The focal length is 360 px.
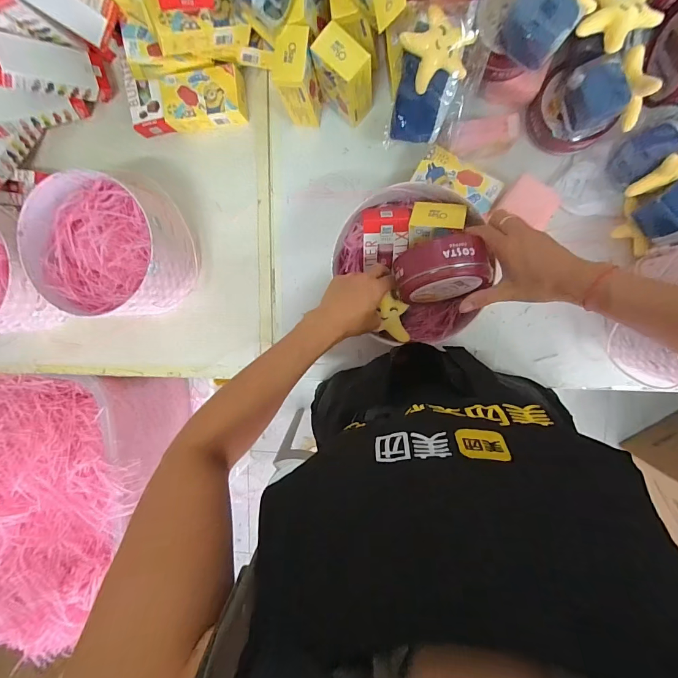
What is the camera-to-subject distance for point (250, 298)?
0.670m

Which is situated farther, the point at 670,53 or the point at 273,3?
the point at 670,53

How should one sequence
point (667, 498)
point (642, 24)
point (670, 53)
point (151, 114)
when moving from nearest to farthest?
point (642, 24) < point (670, 53) < point (151, 114) < point (667, 498)

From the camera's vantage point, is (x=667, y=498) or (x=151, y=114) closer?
(x=151, y=114)

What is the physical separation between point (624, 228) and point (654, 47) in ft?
0.861

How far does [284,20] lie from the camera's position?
48.8cm

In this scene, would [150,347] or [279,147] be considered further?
[150,347]

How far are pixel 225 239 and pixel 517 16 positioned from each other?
523 millimetres

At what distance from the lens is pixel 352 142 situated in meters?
0.621

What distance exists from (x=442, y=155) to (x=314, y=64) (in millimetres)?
233

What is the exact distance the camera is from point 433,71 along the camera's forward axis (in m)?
0.489

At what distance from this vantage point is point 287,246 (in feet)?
2.139

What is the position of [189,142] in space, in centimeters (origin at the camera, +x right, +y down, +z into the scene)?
(-27.1, -35.6, 64.9)

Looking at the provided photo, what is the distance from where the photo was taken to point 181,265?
618mm

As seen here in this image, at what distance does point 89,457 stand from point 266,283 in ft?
1.915

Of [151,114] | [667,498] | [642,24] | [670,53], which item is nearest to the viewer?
[642,24]

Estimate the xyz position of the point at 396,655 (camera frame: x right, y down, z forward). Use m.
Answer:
(0.025, 0.137, 0.155)

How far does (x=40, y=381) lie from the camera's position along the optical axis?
2.770 ft

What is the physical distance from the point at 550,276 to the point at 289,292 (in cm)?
42.9

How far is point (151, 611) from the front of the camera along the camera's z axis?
0.221 metres

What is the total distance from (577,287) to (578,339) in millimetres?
311

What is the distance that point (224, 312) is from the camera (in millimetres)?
679

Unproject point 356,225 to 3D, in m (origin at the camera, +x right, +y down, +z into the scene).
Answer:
(0.027, -0.174, 0.549)
